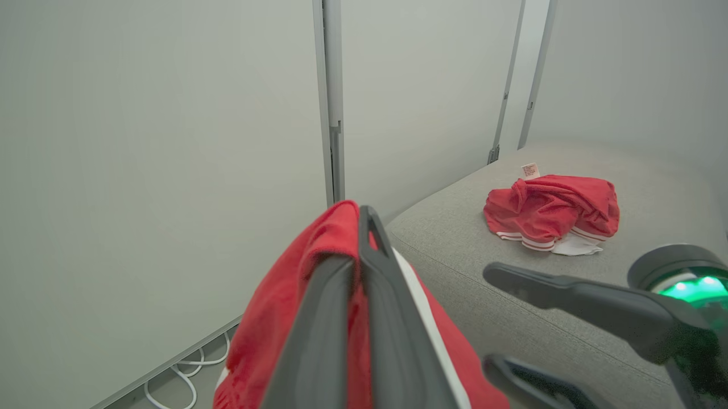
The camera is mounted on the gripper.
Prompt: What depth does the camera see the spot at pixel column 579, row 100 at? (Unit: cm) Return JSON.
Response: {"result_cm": 118.8}

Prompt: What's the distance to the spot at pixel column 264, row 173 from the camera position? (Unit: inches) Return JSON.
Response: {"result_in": 24.8}

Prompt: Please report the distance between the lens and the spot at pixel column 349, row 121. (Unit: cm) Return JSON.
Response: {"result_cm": 76.6}

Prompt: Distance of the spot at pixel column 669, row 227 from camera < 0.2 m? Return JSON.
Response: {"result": false}

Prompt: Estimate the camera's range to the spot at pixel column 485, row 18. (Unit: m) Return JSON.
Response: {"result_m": 1.060}

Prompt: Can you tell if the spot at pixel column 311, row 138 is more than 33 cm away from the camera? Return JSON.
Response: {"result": true}

